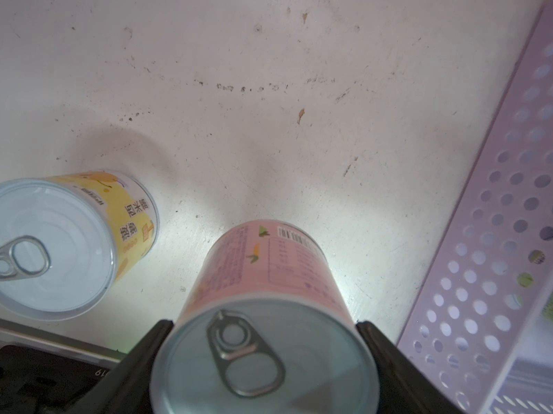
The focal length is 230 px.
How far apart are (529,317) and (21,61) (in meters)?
0.354

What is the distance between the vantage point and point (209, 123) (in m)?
0.171

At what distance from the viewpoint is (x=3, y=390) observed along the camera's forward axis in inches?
6.76

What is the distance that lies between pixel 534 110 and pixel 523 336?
14.4cm

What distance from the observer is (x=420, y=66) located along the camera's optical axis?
0.185 meters

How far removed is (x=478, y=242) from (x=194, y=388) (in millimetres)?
210

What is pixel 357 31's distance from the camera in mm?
173

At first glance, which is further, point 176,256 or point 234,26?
point 176,256

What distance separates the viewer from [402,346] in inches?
8.83

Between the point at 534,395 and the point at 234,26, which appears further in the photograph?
the point at 534,395

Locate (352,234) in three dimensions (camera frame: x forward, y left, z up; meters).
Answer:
(0.206, -0.065, -0.022)

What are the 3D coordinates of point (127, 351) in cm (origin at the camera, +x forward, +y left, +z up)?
(20.1, 13.2, -12.0)

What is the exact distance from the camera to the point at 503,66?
0.637ft

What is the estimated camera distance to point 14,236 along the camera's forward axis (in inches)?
4.49

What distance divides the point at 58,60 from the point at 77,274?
0.138 m

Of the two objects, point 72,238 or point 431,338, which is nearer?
point 72,238

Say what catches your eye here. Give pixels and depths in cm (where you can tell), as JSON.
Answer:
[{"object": "yellow-labelled can", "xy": [50, 244], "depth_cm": 11.7}, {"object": "lilac basket", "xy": [491, 229], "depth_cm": 17.6}, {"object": "counter", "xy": [255, 107], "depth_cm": 17.4}, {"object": "pink-labelled can", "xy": [265, 272]}]

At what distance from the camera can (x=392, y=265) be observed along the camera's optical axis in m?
0.216
